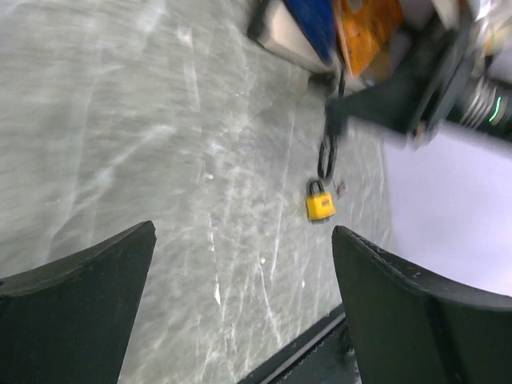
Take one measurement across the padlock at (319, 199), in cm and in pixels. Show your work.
Physical span ≈ 4.4 cm
Edges: (306, 201), (331, 198)
Apparent span = √((331 − 306)² + (201 − 198)²) = 25 px
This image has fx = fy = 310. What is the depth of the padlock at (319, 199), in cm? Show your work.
Depth = focal length × physical span ÷ apparent span = 310 × 4.4 ÷ 25 = 54.6 cm
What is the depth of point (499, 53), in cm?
65.7
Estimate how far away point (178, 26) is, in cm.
35.0
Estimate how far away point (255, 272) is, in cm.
41.8
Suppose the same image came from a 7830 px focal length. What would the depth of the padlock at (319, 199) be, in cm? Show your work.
Depth = focal length × physical span ÷ apparent span = 7830 × 4.4 ÷ 25 = 1378.1 cm
